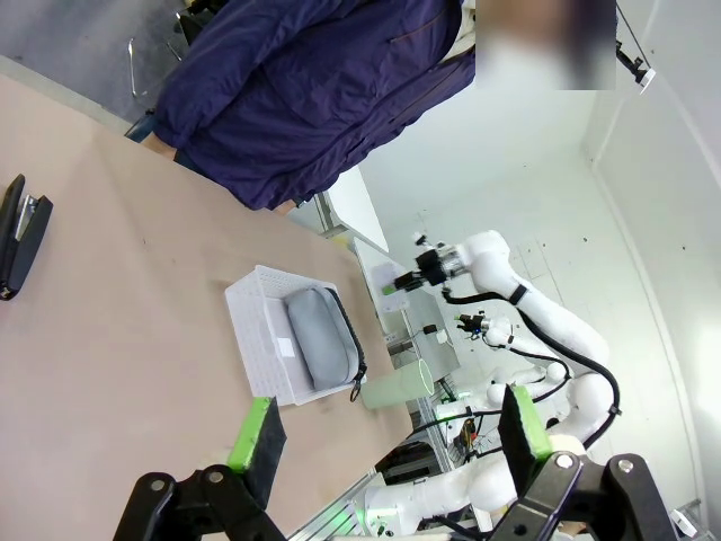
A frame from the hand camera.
As the image shows it, is the grey pouch left or right of the black stapler? right
Horizontal direction for moving the black stapler to the small white box at (272, 354)? (left/right) right
On screen, relative to the small white box at (272, 354), is the black stapler up or down? up
Which is it for the grey pouch to reach the black stapler: farther from the camera, or closer to it? closer
Please state whether the black stapler is down or up from the grey pouch in the image frame. up
I'm curious, is the grey pouch narrower than 210 mm? Return a boolean. true
